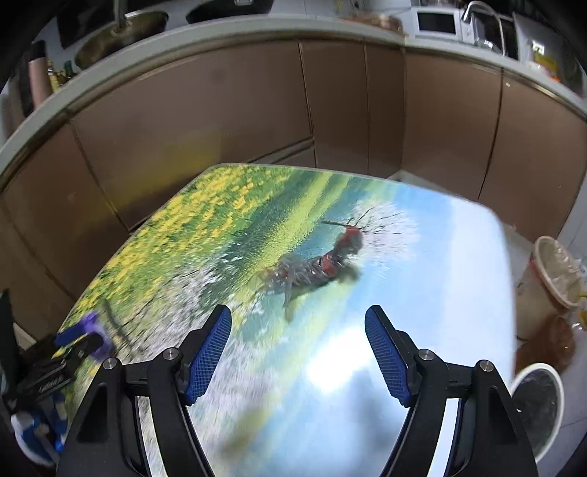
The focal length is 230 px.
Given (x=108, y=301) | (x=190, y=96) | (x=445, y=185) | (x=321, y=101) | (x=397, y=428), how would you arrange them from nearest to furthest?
(x=397, y=428) < (x=108, y=301) < (x=190, y=96) < (x=321, y=101) < (x=445, y=185)

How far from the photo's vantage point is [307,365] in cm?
16.8

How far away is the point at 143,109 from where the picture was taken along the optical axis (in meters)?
0.304

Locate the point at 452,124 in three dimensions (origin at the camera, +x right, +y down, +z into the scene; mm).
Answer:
(658, -535, 684)

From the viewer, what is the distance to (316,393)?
0.151 metres

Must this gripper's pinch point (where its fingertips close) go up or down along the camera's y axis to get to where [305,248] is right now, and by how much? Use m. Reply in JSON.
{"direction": "up", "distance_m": 0.038}

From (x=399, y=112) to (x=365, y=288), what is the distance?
97.9cm

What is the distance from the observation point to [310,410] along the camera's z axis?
14.1 cm

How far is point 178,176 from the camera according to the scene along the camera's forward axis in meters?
0.441

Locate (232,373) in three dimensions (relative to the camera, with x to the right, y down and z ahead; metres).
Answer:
(-0.056, 0.107, 0.169)

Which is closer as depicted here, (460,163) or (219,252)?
(219,252)

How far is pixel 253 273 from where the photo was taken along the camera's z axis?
244 mm

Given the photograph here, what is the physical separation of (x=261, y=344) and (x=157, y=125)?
452 mm

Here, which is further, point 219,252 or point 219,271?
point 219,252

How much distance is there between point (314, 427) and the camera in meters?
0.131

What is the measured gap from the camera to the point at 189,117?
38.0 cm

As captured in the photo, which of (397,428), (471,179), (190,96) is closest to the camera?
(397,428)

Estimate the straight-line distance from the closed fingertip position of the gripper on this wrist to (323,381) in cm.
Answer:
7.5

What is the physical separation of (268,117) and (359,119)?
0.380 m

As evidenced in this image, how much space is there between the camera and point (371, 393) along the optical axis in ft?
0.468

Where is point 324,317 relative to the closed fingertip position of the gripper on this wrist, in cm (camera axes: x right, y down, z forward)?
(2.2, 2.4, 6.7)

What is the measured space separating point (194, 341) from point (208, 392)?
0.120 metres

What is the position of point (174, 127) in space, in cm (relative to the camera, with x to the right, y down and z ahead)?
(-25.8, -25.8, 37.2)

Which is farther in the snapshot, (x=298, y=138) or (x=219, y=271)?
(x=298, y=138)

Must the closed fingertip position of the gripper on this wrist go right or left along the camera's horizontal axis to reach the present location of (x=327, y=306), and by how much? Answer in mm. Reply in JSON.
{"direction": "right", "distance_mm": 27}

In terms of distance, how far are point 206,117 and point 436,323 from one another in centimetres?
53.7

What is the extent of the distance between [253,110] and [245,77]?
0.290 ft
